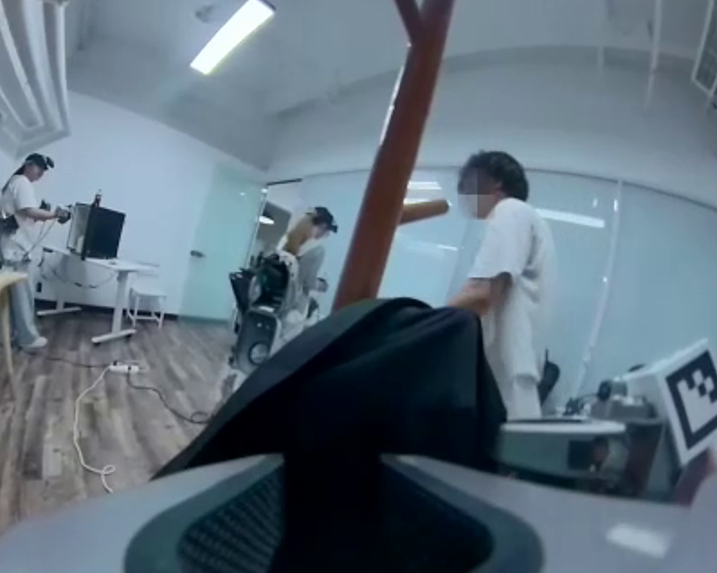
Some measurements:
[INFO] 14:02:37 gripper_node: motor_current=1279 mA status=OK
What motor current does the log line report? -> 1279 mA
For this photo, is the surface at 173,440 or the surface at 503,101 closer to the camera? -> the surface at 173,440
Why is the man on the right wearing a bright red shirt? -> His shirt isn't red; it is white.
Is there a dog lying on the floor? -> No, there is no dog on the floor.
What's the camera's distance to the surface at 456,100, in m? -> The depth is 2.64 metres.
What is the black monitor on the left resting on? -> The black monitor is on a white desk.
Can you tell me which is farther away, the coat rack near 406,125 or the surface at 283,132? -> The surface at 283,132 sits farther back.
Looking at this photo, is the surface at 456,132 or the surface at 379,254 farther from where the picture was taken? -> Farther: the surface at 456,132
